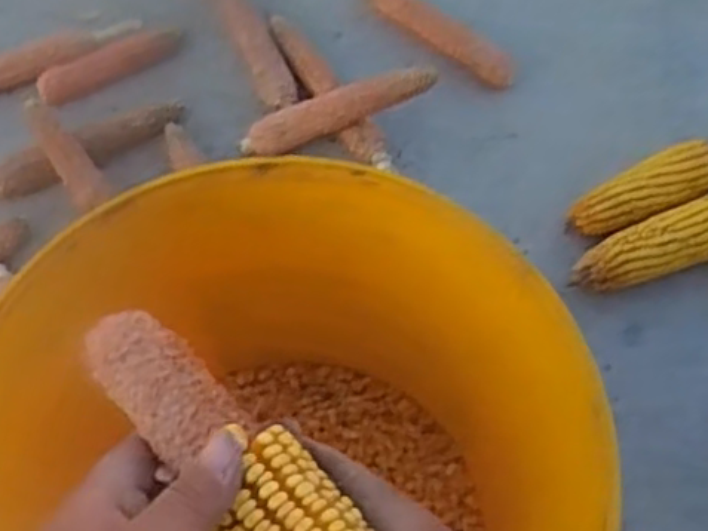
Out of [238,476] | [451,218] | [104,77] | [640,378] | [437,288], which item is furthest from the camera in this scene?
[104,77]

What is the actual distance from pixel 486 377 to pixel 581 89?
0.38 metres

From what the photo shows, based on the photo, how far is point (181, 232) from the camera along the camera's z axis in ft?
1.62

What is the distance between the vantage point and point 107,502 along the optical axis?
31.5 centimetres

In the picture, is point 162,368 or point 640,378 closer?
point 162,368

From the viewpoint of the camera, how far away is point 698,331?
2.606 feet

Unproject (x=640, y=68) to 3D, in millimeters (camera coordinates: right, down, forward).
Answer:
(261, -179, 880)

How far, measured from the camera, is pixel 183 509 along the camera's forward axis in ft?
0.97

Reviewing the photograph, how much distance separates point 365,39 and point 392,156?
0.400ft

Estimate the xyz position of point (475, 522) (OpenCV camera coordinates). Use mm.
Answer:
(85, 180, 666)

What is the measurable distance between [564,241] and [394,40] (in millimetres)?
249

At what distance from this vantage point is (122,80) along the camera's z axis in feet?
2.87

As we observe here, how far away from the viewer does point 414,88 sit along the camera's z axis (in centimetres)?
82.0

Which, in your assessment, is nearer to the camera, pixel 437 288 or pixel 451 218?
pixel 451 218

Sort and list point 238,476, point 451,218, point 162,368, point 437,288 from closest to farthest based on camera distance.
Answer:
point 238,476 → point 162,368 → point 451,218 → point 437,288

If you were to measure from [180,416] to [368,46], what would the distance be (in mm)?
624

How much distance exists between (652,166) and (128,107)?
0.46m

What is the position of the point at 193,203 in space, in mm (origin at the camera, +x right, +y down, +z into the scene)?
(-79, -30, 483)

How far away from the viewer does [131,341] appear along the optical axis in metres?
0.35

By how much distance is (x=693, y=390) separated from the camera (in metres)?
0.78

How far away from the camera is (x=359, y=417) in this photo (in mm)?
695

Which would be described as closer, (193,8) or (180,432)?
(180,432)

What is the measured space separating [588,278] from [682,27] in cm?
29.2
